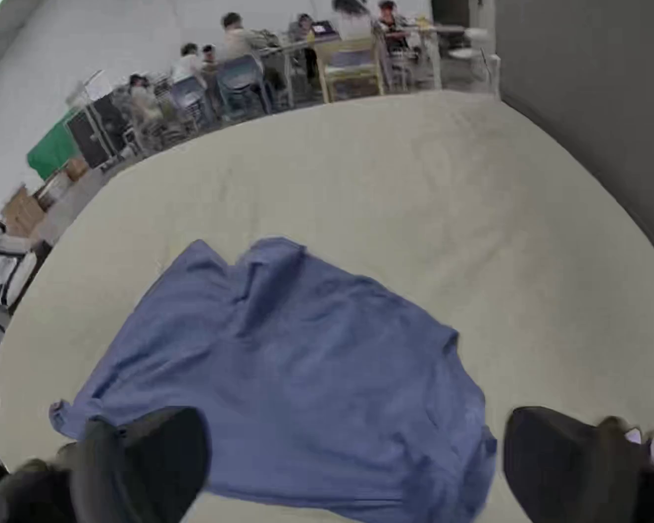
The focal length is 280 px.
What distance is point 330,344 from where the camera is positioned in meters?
0.353

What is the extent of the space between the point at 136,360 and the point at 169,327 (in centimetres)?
8.5

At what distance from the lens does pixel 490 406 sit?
0.816ft

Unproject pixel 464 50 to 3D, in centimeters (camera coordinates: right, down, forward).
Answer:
(173.9, -289.6, 280.7)

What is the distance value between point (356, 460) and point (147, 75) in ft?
24.686

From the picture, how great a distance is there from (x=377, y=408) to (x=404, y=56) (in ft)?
13.875

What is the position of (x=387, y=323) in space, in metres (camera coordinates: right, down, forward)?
(0.079, 0.081, 0.354)

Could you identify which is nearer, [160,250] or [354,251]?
[354,251]

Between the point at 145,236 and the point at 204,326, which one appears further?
the point at 145,236

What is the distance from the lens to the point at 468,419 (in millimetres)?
247

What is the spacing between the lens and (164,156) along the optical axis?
4.055 feet

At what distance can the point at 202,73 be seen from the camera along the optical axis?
2.642 m

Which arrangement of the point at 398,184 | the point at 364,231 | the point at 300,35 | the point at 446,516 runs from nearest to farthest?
1. the point at 446,516
2. the point at 364,231
3. the point at 398,184
4. the point at 300,35

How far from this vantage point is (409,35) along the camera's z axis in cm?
297.5

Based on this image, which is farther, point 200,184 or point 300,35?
point 300,35

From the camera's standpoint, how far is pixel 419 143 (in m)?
0.684

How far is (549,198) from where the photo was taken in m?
0.449

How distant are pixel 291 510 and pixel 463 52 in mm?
4406

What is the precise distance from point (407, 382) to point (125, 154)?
6.088m

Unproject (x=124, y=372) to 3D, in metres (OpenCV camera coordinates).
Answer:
(-0.355, 0.182, 0.383)

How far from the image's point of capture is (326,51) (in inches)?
83.29

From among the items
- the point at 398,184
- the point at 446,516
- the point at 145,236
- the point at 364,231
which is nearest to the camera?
the point at 446,516

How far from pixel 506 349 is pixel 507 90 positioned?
1025 mm
